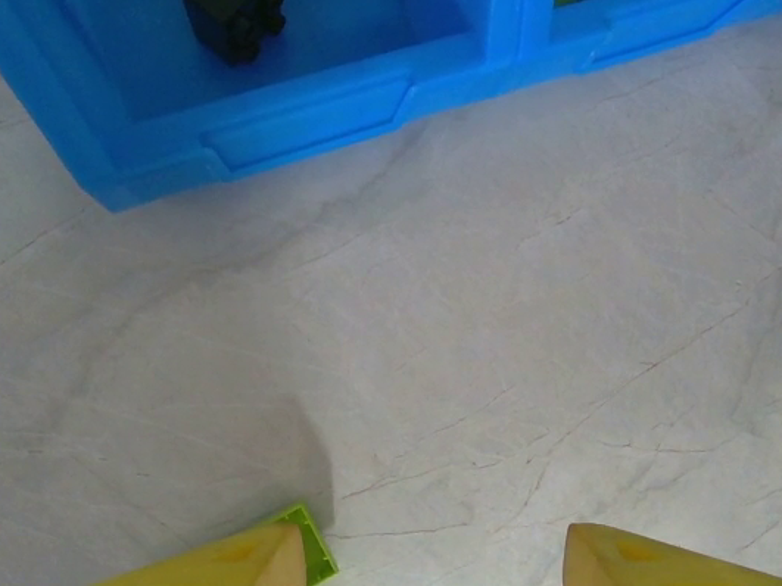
[request] is the claw on the left of the black block at (233, 15)?
[reply] No
[request] Determine whether a 10 centimeters forward translation of the gripper leaves the fingertips short of the point level with the black block at (233, 15).
[reply] Yes
